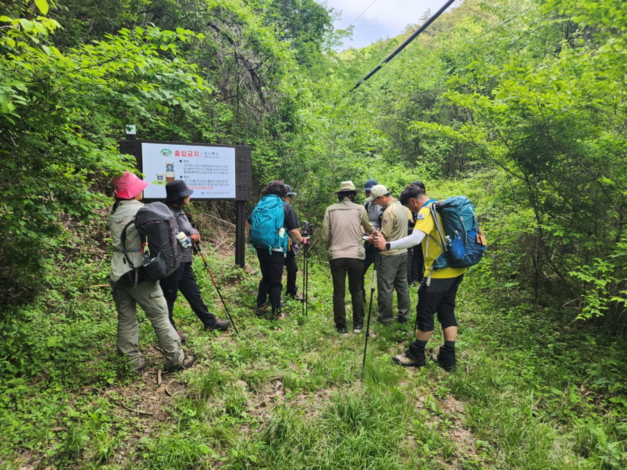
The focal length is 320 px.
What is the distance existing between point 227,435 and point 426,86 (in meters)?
16.3

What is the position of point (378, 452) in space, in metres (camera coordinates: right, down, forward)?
(0.52, 1.72, 2.51)

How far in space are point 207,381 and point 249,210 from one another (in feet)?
21.1

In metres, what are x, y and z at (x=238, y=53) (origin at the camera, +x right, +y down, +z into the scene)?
(-1.93, -4.69, 8.16)

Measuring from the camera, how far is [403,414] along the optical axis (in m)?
2.94

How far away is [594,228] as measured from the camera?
13.6ft

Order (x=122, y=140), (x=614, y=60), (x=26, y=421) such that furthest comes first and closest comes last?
(x=122, y=140) → (x=614, y=60) → (x=26, y=421)

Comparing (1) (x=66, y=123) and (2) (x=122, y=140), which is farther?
(2) (x=122, y=140)

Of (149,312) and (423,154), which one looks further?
(423,154)

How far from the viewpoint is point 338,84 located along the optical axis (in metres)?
12.4

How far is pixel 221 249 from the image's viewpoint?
7.79 metres

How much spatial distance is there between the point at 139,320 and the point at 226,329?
1.22 m

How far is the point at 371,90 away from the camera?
702 inches

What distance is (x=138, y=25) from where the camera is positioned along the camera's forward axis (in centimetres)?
825

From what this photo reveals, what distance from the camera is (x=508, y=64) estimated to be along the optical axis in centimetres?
414

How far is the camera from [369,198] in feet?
17.6

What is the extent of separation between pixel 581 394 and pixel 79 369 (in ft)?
17.5

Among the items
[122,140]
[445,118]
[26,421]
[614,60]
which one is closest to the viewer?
[26,421]

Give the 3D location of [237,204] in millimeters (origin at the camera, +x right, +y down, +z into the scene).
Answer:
(-1571, -637, 6578)

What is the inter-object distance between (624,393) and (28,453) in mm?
5506

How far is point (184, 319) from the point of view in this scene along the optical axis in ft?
15.6

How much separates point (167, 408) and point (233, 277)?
3.65 m
